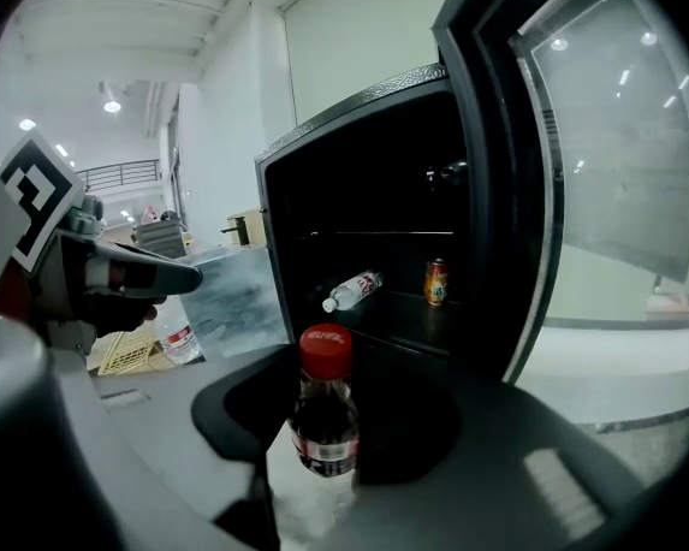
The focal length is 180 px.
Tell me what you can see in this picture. My wrist view shows a bottle with a red cap between the gripper's fingers, an open black fridge with a clear bottle lying down and an orange can inside, and a bright white room with another gripper on the left.
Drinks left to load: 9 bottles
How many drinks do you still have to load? 9 bottles
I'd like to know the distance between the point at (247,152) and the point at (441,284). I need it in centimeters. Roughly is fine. 118 cm.
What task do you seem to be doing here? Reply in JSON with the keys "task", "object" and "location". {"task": "moving a drink into or out of a fridge", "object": "bottle with a red cap", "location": "open black fridge"}
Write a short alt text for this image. A gripper holds a red-capped bottle in front of an open black fridge.
